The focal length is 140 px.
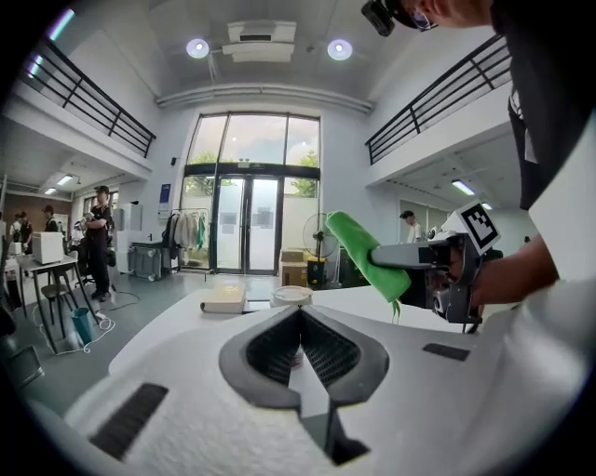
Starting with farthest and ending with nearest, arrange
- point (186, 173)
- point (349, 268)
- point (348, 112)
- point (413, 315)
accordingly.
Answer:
point (348, 112)
point (186, 173)
point (349, 268)
point (413, 315)

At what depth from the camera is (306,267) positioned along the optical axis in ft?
8.579

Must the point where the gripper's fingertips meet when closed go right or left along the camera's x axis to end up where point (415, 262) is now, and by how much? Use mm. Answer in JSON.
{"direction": "right", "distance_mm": 136}

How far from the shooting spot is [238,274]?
320.5 cm

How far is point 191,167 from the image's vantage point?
285.7 cm

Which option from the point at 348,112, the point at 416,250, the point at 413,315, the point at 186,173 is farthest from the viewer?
the point at 348,112

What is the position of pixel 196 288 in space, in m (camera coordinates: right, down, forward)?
(-1.837, 0.951, 2.142)

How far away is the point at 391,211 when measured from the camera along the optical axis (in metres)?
3.521

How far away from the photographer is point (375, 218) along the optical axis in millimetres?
3434

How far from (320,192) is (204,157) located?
3182 mm

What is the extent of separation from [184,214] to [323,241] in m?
3.000

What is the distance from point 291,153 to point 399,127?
267.9cm

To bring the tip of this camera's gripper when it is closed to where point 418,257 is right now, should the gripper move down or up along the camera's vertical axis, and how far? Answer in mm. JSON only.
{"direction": "up", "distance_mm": 27}

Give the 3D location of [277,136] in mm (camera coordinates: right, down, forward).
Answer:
(-540, -2692, 3265)

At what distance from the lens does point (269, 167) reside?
3202 mm

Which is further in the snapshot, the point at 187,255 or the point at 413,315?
the point at 187,255

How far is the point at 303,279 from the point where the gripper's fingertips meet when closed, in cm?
259.4

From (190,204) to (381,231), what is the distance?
497.8cm

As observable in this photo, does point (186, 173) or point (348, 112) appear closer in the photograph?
point (186, 173)

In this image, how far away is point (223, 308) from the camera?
0.463m

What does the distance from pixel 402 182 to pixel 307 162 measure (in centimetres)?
276.2

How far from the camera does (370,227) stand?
3.407 metres

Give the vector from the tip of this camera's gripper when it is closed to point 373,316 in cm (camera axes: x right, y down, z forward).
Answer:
(29.3, 26.6, 36.5)

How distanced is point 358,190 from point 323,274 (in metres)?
2.291

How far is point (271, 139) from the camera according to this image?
324.2 centimetres

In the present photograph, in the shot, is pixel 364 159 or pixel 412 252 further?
pixel 364 159

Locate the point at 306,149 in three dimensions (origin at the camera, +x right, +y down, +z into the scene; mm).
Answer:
(231, -2343, 3395)
